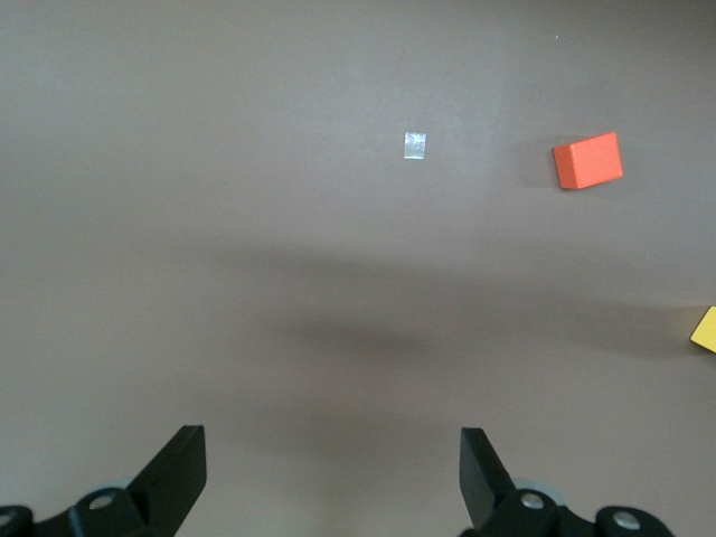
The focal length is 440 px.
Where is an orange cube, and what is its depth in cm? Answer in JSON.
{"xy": [590, 161], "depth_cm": 46.4}
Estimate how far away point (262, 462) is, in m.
0.615
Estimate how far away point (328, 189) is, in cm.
52.7
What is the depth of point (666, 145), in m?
0.496
